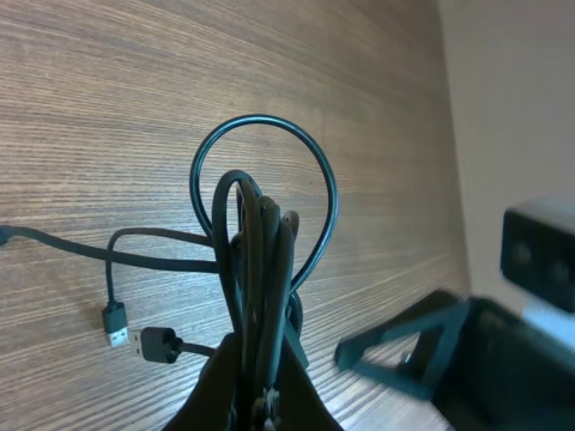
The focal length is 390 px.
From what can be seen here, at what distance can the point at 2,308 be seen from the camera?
20.1cm

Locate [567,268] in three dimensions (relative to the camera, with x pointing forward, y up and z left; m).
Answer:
(0.169, -0.022, -0.116)

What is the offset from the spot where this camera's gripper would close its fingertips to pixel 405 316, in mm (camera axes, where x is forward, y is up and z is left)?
(113, -19, -70)

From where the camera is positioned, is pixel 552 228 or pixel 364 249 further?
pixel 364 249

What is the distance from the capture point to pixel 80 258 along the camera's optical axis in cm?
23.5

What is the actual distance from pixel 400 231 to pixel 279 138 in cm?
27.6

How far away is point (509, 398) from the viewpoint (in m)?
0.187

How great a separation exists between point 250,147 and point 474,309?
22.7 centimetres

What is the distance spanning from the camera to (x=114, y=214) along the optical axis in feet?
0.837

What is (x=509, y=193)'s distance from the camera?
76.3cm

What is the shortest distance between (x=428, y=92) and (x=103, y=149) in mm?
626

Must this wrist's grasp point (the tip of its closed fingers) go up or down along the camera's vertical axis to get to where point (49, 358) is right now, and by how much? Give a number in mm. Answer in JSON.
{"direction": "down", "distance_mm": 50}

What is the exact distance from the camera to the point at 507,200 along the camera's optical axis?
765 mm

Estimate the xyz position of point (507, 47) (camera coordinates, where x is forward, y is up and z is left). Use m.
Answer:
(0.748, 0.313, -0.406)

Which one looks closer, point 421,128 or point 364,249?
point 364,249

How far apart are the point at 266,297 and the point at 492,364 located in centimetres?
16.8

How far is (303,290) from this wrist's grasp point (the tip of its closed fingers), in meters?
0.310

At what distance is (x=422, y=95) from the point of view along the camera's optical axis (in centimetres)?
69.5

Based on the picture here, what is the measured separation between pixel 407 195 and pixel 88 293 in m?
0.497

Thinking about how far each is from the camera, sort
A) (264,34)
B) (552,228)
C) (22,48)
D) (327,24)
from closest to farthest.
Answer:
(552,228)
(22,48)
(264,34)
(327,24)

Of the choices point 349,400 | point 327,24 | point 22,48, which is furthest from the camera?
point 327,24

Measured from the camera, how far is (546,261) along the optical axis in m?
0.178

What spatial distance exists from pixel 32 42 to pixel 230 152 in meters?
0.165

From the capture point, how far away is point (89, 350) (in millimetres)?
235

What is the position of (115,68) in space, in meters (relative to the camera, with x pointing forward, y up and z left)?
(0.264, 0.103, 0.121)

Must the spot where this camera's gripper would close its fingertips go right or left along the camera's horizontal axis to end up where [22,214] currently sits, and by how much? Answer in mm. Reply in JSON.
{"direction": "left", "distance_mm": 145}
